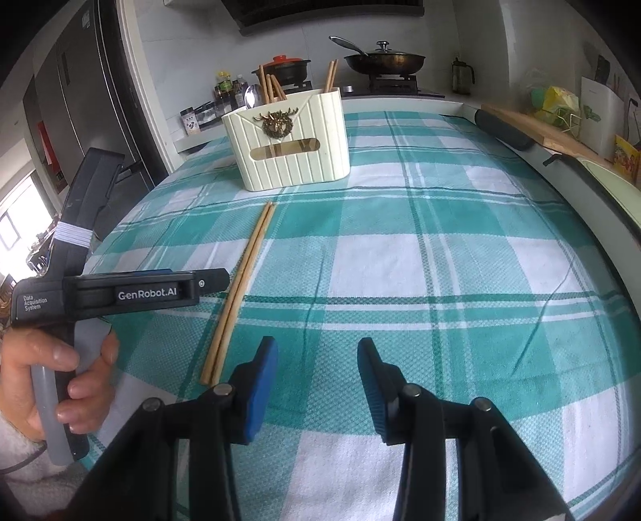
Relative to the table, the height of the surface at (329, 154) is four centimetres.
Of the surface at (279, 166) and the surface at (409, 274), the surface at (409, 274) is lower.
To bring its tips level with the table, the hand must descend three centimetres.
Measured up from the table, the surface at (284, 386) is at zero centimetres.
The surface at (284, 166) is three centimetres above the table.
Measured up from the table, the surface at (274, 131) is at nine centimetres.
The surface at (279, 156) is five centimetres above the table.
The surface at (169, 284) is seven centimetres above the table.
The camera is fifteen centimetres above the table.
